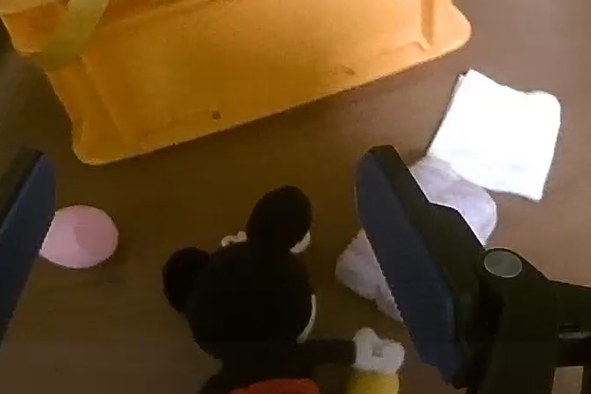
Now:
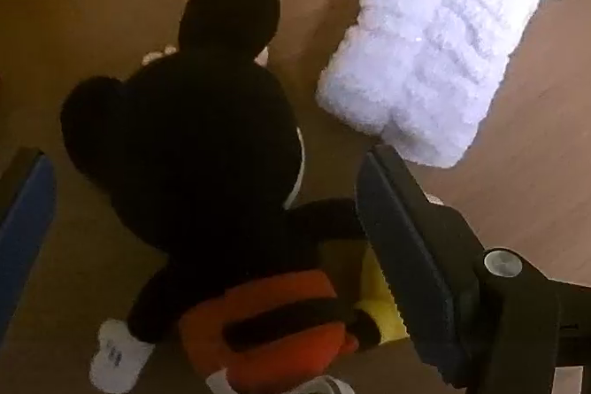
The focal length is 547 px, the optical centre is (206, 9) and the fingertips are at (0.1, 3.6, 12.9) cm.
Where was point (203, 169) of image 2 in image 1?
[247, 314]
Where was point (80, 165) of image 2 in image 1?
[173, 303]
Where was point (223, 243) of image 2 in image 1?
[254, 358]
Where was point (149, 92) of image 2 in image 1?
[221, 267]
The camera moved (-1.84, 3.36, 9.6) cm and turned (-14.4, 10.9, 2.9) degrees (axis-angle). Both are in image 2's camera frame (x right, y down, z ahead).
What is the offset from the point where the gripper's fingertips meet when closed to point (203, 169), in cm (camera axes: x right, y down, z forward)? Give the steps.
Match in image 1: (247, 314)
Lens distortion: too large to triangulate
Estimated depth ≈ 14.0 cm
Right of the camera = (x − centre x) × depth ÷ focal length = (203 − 206) × 14.0 ÷ 547 = -0.1 cm
Down from the camera = (y − centre y) × depth ÷ focal length = (169 − 9) × 14.0 ÷ 547 = 4.1 cm
From the fingertips = (right, down, depth) − fingertips = (-0.1, 4.1, 14.0) − (0.1, 3.6, 12.9) = (-0.2, 0.5, 1.1) cm
Between the fingers? maybe
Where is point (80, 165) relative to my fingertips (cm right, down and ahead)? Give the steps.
Match in image 1: (173, 303)
Lens distortion: too large to triangulate
Estimated depth ≈ 18.3 cm
Right of the camera ≈ -4.4 cm
Down from the camera ≈ 5.4 cm
From the fingertips = (right, down, depth) − fingertips = (-4.4, 5.4, 18.3) − (0.1, 3.6, 12.9) = (-4.5, 1.8, 5.4) cm
Between the fingers? no
